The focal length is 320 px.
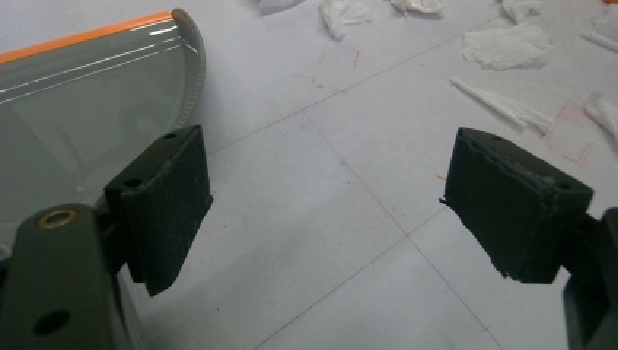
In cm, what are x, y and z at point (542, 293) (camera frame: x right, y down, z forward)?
(10.7, 5.4, 14.4)

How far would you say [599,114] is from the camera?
20.0 cm

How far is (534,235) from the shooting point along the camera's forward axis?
0.07 m

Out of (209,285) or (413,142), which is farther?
(413,142)

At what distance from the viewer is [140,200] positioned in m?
0.07

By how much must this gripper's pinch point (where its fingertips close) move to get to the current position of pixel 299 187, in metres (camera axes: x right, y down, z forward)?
(-0.010, 0.011, 0.057)

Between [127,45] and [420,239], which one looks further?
[127,45]

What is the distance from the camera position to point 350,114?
0.19 m

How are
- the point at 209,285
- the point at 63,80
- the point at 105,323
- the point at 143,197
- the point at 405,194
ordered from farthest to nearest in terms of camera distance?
the point at 63,80 → the point at 405,194 → the point at 209,285 → the point at 143,197 → the point at 105,323

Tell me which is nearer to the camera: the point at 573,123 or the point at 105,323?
the point at 105,323

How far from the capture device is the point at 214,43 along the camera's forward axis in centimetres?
21.5

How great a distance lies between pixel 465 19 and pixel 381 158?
0.16m

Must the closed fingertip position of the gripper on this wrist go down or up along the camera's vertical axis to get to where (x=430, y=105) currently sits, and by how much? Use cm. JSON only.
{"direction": "up", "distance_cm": 3.9}

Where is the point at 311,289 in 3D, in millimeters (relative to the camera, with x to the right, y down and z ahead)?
(1, 50, 140)

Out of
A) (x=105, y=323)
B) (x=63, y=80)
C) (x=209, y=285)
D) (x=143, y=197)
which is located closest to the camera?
(x=105, y=323)

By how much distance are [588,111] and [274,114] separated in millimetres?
202

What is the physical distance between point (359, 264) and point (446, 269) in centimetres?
4.1

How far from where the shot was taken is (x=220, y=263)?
0.14 metres

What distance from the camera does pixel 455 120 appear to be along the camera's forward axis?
0.20m

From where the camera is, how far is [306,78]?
8.05 inches

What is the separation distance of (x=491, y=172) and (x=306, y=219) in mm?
93

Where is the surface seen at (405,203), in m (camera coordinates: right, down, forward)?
(0.050, 0.015, 0.164)

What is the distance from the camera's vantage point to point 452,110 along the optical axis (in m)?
0.20

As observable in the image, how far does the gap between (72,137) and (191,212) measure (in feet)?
0.41

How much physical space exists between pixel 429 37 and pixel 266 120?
14.3 centimetres

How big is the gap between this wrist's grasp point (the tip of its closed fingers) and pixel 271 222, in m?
0.06

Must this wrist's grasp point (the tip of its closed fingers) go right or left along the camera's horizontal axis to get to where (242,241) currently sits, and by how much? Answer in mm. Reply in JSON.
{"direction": "left", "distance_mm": 36}
